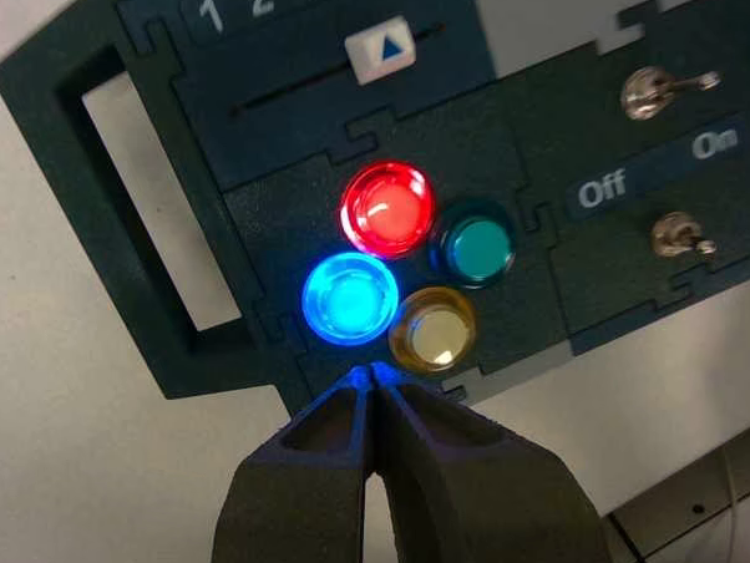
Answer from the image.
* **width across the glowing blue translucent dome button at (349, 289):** 0.03 m
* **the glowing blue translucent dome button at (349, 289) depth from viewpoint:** 0.18 m
